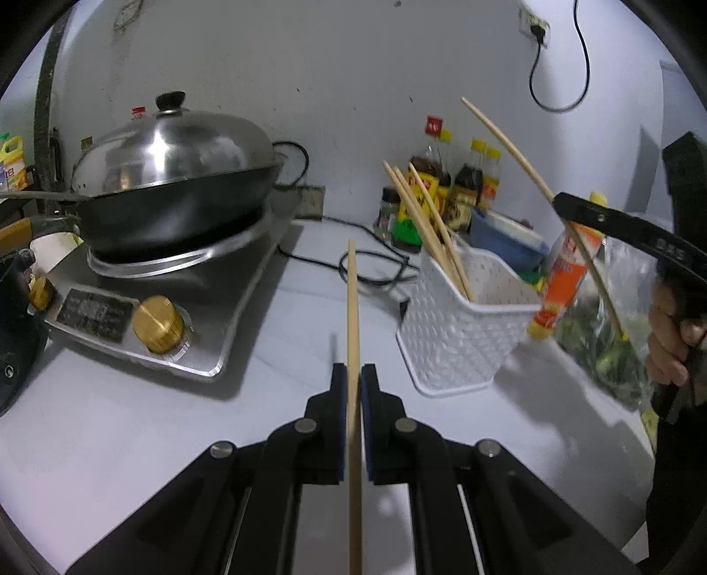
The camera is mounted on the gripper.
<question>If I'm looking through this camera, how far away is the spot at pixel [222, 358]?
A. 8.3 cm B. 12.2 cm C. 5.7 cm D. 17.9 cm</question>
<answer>D</answer>
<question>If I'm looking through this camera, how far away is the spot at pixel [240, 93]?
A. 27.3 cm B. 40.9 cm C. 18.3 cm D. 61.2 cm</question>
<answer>B</answer>
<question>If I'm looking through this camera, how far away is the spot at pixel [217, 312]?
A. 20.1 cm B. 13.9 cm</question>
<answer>A</answer>
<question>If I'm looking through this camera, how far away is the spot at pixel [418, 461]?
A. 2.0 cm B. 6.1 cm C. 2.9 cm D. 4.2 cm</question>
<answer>B</answer>
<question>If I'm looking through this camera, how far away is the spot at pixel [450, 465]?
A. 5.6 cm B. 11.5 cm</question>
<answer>A</answer>
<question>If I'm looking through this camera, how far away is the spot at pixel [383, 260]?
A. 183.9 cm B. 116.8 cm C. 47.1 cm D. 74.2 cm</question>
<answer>C</answer>
